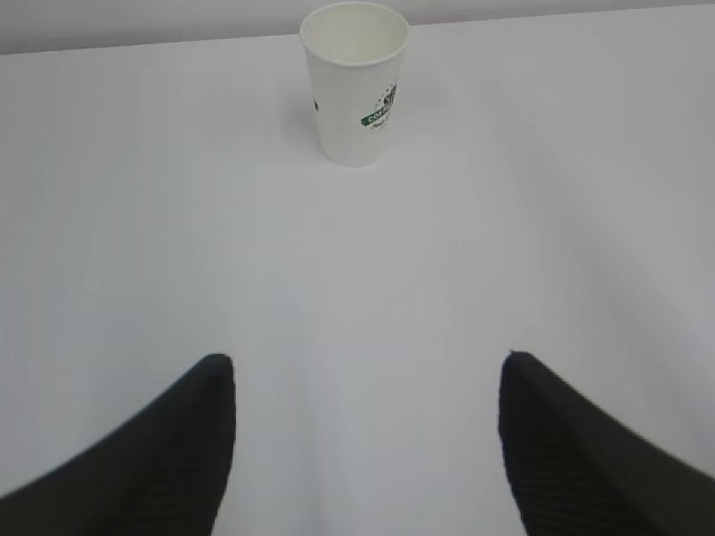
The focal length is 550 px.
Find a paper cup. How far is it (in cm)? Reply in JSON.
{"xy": [353, 39], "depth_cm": 47.4}
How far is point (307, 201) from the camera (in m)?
0.476
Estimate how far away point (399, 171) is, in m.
0.503
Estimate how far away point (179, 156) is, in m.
0.503
